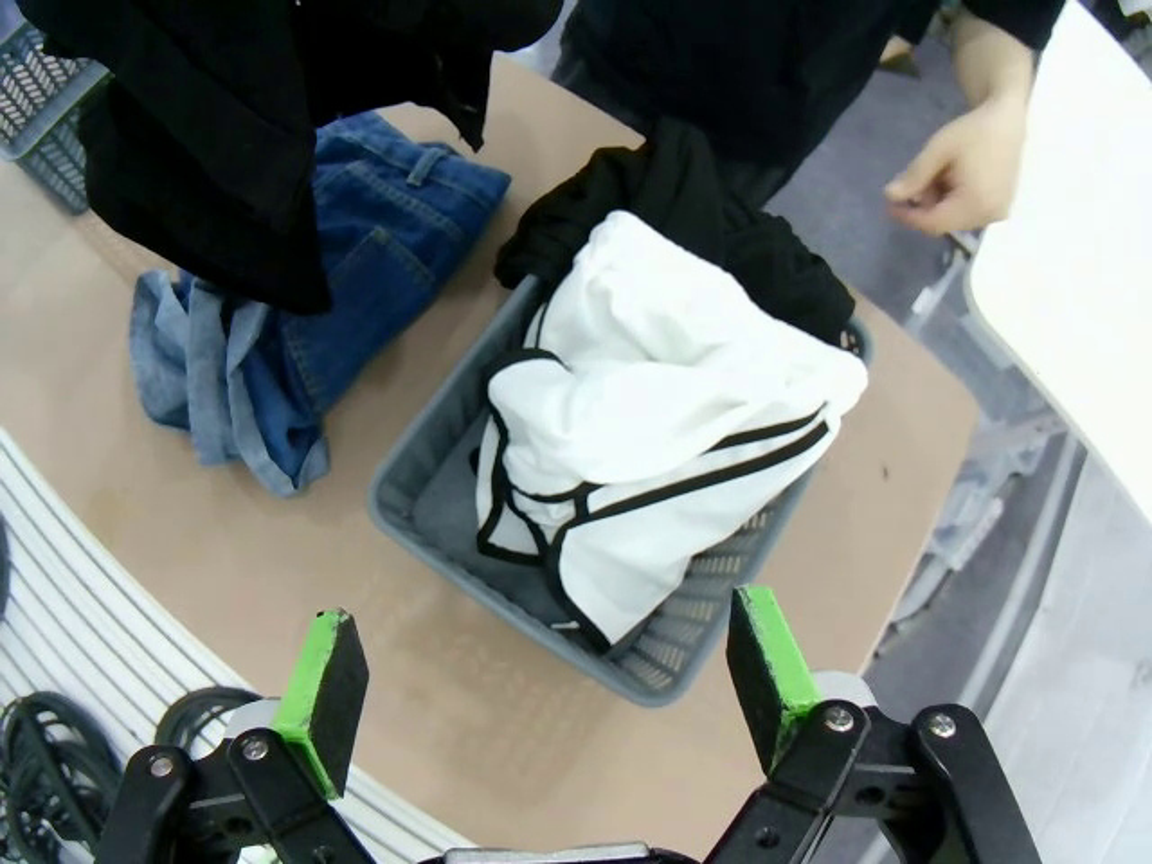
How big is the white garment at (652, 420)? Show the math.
Actual size ≈ 22.5 cm
Edge pixels: (549, 567), (743, 292)
Size in the image = √((743 − 549)² + (567 − 292)²) = 337 px
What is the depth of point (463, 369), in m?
0.39
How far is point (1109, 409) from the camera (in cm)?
63.9
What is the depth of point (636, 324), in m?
0.41
